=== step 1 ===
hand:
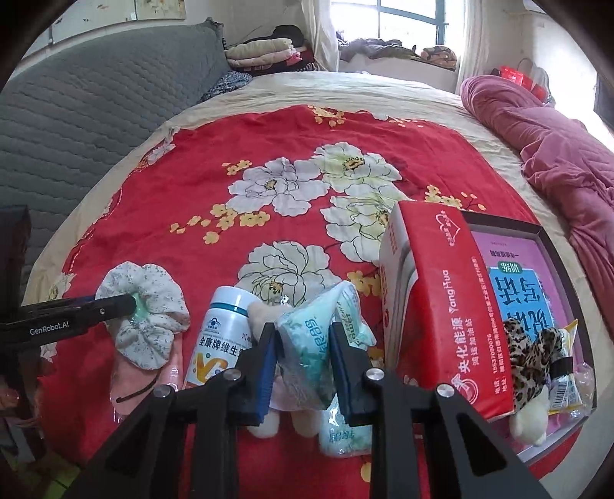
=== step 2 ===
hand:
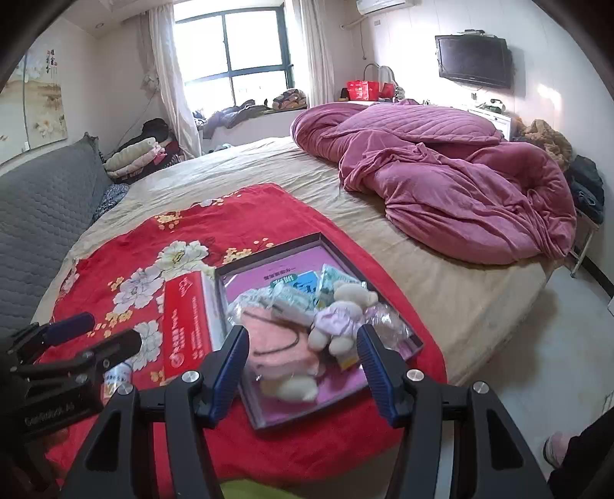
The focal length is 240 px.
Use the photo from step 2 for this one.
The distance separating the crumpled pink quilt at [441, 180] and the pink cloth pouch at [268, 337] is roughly 460 mm.
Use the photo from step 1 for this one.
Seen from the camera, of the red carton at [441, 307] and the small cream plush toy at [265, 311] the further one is the small cream plush toy.
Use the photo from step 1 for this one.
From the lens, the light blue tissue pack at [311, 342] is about 105 mm away.
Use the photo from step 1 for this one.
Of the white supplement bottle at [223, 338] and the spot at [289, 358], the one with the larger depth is the white supplement bottle at [223, 338].
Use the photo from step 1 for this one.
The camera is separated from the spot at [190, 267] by 255 mm.
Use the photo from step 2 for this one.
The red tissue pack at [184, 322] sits 264 mm from the camera.
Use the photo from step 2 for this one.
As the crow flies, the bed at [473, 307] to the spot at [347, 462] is 314 mm.
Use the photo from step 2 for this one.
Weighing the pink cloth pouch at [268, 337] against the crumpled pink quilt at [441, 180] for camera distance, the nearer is the pink cloth pouch.
